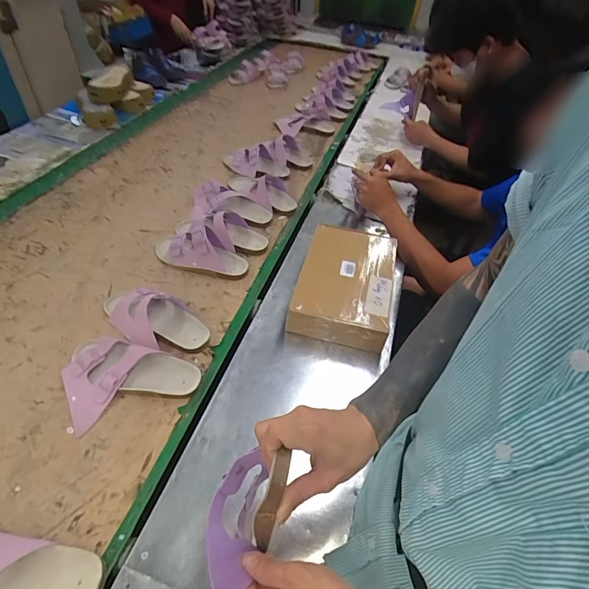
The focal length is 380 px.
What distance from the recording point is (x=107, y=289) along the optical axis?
84.2 centimetres

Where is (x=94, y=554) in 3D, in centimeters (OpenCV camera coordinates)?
(-26.6, 34.5, 50.0)

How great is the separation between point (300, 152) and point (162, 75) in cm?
96.8

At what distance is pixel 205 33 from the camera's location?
7.542 ft

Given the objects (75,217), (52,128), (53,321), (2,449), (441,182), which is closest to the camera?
(2,449)

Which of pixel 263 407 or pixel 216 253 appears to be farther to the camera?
pixel 216 253

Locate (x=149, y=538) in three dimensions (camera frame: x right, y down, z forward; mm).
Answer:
(-201, 338, 520)

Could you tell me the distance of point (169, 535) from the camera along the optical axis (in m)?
0.525

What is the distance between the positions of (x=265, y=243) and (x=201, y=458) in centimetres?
55.3

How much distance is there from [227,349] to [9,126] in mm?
1389

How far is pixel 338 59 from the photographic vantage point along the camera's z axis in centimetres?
209.1

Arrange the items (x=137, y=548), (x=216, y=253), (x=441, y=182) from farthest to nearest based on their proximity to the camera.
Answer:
(x=441, y=182), (x=216, y=253), (x=137, y=548)

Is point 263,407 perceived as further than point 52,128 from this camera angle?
No

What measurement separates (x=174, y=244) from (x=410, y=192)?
2.510 ft

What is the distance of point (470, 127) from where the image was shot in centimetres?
161.9

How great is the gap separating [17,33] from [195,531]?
181.8cm

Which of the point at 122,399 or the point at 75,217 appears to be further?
the point at 75,217

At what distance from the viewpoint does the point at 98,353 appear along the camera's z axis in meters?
0.695

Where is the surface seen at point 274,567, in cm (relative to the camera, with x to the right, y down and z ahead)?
(-2.1, 28.6, 39.4)

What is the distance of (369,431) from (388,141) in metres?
1.309

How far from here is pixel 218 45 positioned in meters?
2.172

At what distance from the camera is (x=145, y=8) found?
1.948 m

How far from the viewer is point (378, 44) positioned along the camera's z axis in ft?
7.964
